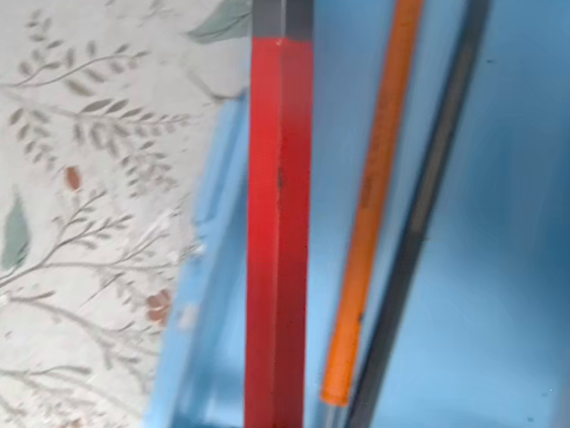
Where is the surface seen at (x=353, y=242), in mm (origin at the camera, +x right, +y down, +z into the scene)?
(26, 10, 203)

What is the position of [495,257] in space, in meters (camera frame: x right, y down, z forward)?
(0.084, 0.016, 0.209)

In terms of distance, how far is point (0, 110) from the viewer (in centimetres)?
21.2

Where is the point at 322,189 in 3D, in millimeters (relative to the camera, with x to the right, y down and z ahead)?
(15, -10, 209)

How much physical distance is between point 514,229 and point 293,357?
6.02 inches

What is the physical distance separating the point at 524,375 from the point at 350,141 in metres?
0.110

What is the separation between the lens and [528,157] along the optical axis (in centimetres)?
20.9

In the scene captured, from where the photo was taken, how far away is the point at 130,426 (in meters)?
0.212

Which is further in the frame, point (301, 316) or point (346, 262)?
point (346, 262)

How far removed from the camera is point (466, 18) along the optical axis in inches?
8.18

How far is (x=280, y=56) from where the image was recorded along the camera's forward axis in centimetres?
8.0

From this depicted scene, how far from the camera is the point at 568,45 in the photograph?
8.20 inches

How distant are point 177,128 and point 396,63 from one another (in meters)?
0.092

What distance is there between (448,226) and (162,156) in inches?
4.67

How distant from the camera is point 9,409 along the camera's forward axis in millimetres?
212

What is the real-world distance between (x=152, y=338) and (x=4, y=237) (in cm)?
7.3

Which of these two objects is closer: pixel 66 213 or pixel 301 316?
pixel 301 316

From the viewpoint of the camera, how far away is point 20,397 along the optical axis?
0.212 meters

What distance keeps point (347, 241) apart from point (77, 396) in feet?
0.404

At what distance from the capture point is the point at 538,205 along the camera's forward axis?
209 millimetres

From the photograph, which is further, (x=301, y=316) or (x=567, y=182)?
(x=567, y=182)
